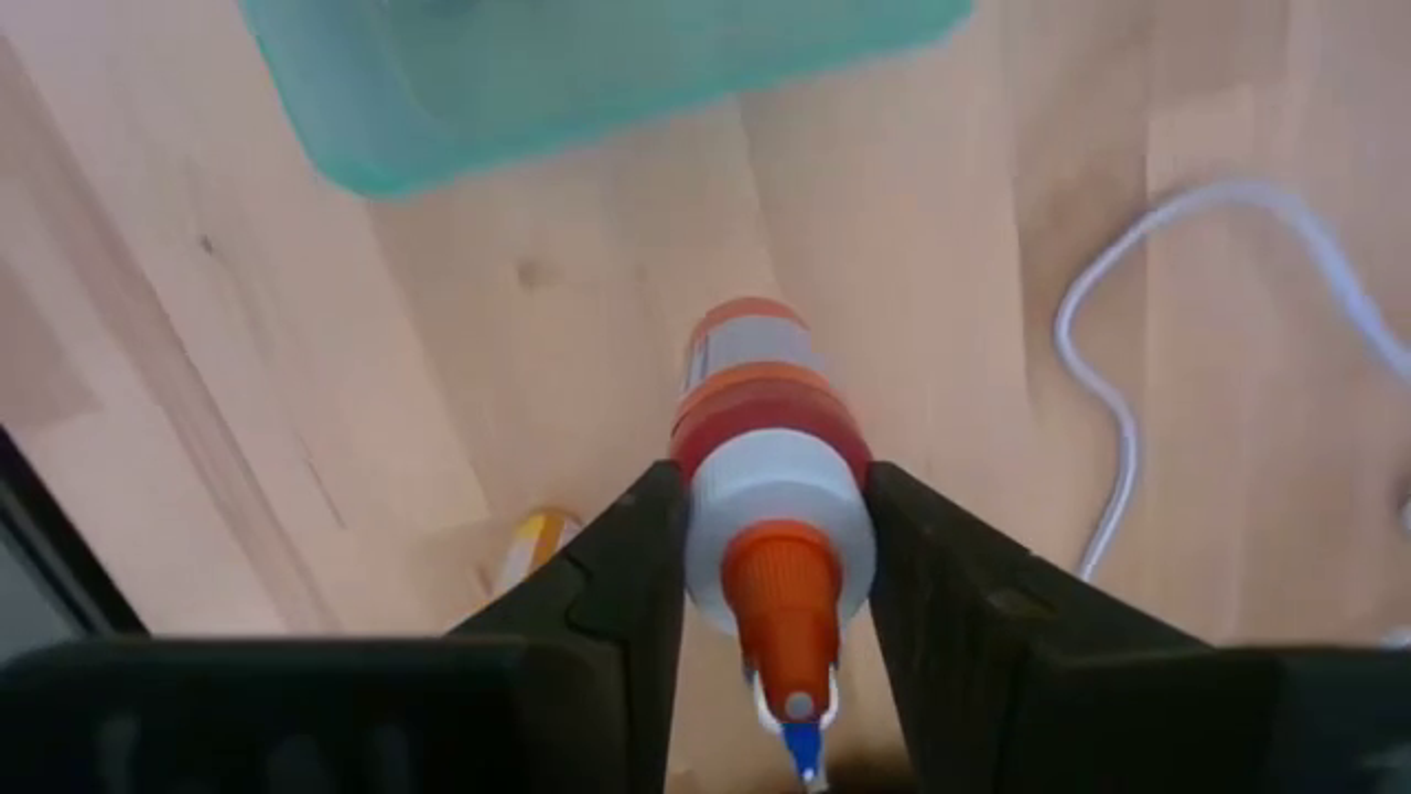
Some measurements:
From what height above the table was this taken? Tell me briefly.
It's 27.3 cm up.
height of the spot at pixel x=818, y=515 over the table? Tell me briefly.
Its height is 19.2 cm.
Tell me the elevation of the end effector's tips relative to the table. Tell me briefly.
I'd estimate 18.0 cm.
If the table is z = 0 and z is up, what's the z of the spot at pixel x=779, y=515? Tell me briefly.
It's 19.2 cm up.
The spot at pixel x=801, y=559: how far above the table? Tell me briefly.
It's 19.9 cm up.
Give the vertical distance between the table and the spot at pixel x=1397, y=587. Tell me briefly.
Its height is 0.0 cm.
